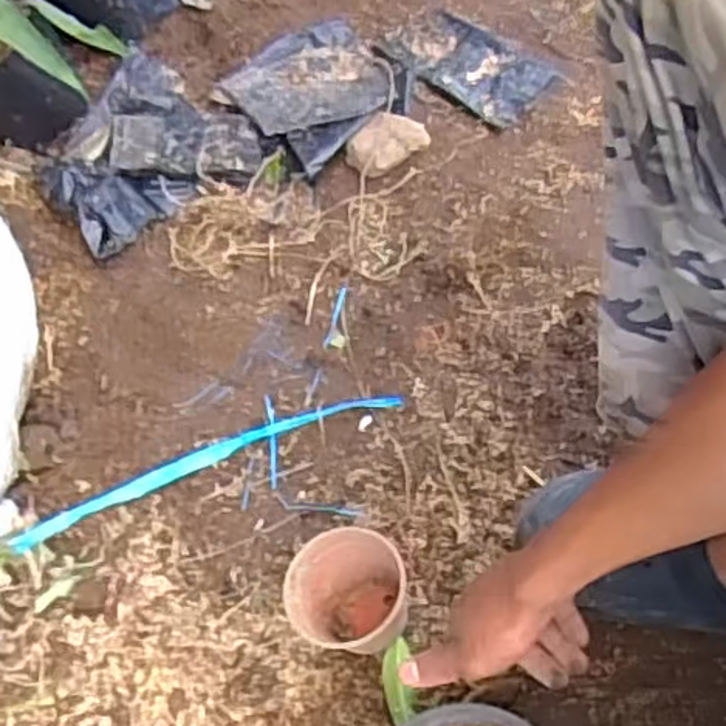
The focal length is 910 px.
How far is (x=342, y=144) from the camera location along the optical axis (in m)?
1.03

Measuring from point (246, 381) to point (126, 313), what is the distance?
0.16 m

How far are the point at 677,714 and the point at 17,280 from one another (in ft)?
2.41

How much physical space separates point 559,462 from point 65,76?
0.61m

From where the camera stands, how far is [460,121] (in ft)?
3.43

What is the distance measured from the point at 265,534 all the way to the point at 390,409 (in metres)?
0.16

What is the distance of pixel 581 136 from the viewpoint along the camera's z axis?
994mm

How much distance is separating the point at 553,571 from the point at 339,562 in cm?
26.4

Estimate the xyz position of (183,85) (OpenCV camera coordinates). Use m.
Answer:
(-0.202, -0.316, 1.104)

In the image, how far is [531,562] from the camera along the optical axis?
19.91 inches

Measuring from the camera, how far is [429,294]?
92.8cm

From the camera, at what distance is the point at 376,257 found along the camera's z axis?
3.213ft

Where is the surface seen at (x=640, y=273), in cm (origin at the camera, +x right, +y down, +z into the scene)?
(16.8, -5.3, 53.7)

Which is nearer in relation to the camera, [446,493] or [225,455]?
[446,493]

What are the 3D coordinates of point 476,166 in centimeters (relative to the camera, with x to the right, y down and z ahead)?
(12.8, -21.4, 101.4)

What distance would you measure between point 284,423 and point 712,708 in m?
0.46

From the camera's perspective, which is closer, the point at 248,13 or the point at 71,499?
the point at 71,499

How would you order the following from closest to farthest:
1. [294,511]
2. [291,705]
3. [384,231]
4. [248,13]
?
[291,705] → [294,511] → [384,231] → [248,13]

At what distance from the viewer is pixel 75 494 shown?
897 millimetres

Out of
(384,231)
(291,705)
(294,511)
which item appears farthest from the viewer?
(384,231)

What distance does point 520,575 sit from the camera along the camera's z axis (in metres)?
0.51

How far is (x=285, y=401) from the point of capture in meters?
0.91
